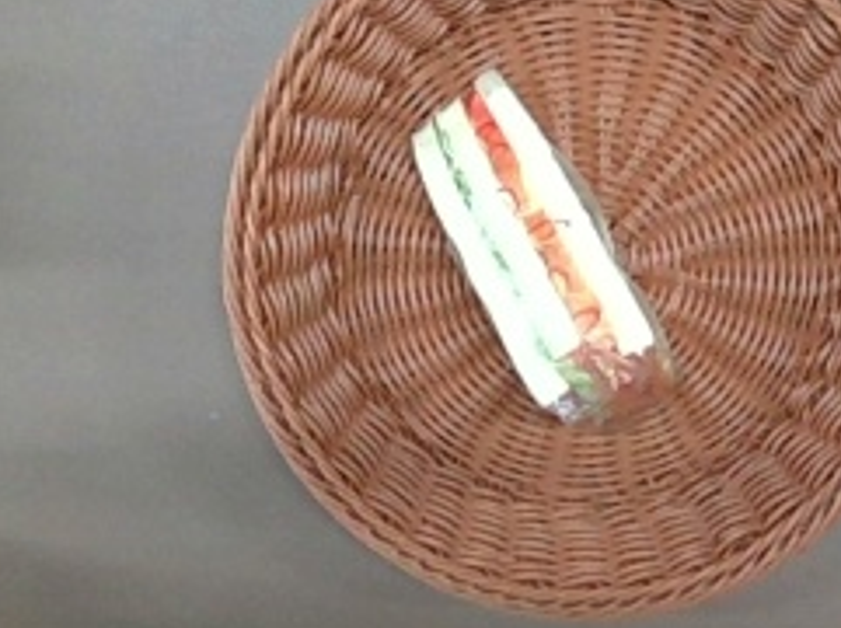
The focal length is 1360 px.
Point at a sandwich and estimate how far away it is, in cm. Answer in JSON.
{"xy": [539, 249], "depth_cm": 49.8}
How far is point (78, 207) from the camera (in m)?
0.585
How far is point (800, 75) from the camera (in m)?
0.550
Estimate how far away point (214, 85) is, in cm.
57.3
